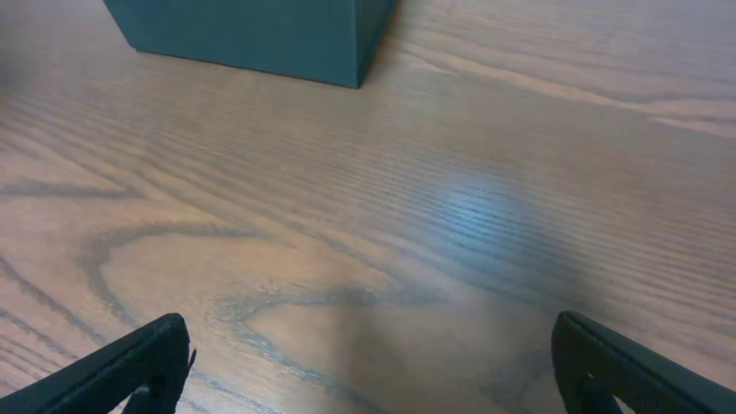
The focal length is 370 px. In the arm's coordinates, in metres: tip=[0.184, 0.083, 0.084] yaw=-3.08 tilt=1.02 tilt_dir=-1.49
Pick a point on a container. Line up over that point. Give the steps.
Container: pixel (254, 33)
Going straight down, the gripper lands at: (369, 394)
Error right in the image ≈ -0.082 m
Error up in the image ≈ 0.226 m
Image right, in the arm's axes = (cos(yaw), sin(yaw)) = (cos(-3.08), sin(-3.08)) = (-0.998, -0.062)
Image up, in the arm's axes = (-sin(yaw), cos(yaw)) = (0.062, -0.998)
Move = error right × image right + error up × image up = -0.082 × (-0.998, -0.062) + 0.226 × (0.062, -0.998) = (0.096, -0.220) m
Goal = tip + move = (0.184, 0.083) + (0.096, -0.220) = (0.280, -0.137) m
Distance to move = √(0.096² + (-0.220)²) = 0.240 m
Already lined up (within 0.02 m)? 0.240 ≥ 0.02, so no
